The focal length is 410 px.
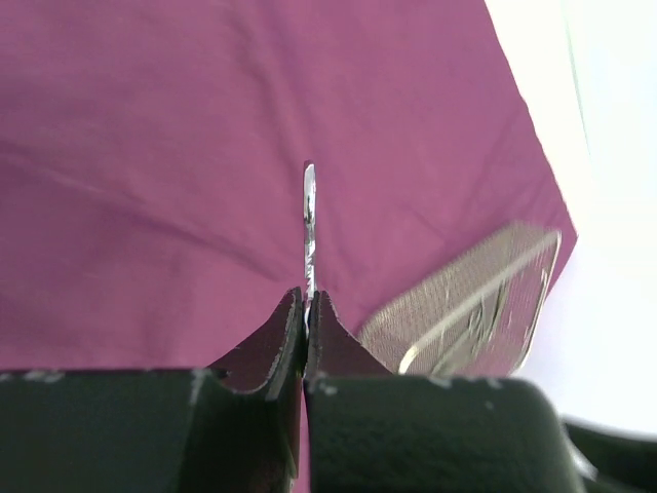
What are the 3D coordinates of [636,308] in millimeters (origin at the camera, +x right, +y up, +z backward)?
(645, -119, -828)

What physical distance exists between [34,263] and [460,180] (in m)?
0.39

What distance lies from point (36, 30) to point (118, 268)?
0.383 feet

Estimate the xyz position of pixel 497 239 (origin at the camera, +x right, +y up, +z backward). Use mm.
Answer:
(228, 15, -537)

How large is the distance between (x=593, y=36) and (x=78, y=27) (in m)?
0.62

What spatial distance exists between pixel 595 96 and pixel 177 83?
0.67 meters

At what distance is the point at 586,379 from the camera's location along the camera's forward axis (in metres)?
0.84

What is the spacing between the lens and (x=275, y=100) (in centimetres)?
25.5

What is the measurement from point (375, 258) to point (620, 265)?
0.76m

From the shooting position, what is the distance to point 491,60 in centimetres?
40.3

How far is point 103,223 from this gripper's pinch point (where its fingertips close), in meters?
0.13

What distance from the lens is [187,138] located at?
22.6 centimetres

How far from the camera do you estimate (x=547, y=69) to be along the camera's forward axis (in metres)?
0.50

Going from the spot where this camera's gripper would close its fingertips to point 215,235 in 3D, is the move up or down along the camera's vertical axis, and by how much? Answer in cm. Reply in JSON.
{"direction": "up", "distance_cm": 2.7}

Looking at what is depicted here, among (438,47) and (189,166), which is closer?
(189,166)

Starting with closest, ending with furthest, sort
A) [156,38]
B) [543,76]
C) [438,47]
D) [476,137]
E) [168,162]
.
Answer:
[156,38], [168,162], [438,47], [476,137], [543,76]

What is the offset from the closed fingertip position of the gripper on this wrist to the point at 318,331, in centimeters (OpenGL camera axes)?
(0.3, -0.3, 4.9)

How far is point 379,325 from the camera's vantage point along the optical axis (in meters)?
0.40

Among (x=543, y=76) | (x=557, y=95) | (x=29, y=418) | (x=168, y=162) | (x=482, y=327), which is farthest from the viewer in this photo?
(x=482, y=327)

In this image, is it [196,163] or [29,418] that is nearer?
[29,418]

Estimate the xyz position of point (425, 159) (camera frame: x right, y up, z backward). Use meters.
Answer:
(0.095, 0.088, -0.388)

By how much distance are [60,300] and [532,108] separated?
53.9cm

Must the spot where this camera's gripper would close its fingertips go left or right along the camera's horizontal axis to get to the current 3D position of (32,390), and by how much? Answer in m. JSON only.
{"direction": "left", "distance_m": 0.019}

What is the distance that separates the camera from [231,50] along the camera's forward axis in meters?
0.23

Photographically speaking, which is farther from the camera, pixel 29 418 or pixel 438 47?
pixel 438 47

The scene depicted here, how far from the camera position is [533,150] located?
549mm

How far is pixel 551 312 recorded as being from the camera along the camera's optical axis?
918mm
